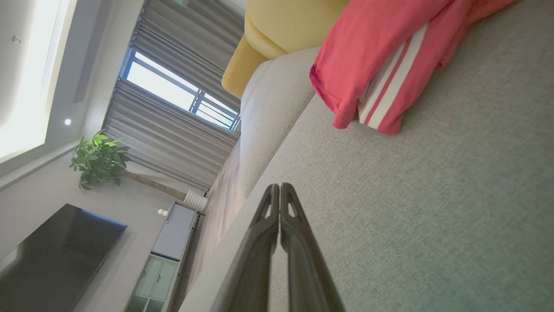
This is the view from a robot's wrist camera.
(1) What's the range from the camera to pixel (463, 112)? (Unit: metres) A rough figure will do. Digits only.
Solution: 0.14
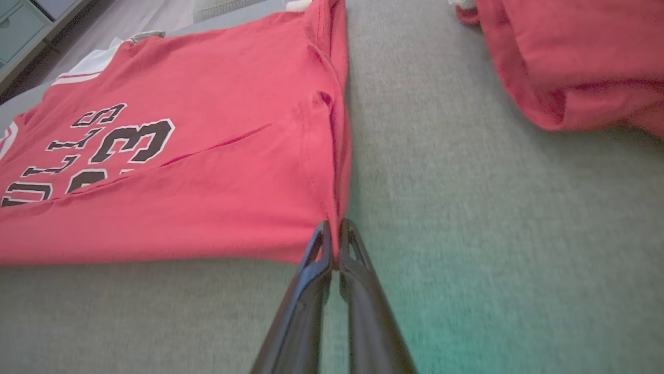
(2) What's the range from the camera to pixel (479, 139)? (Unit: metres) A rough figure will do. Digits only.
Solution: 0.14
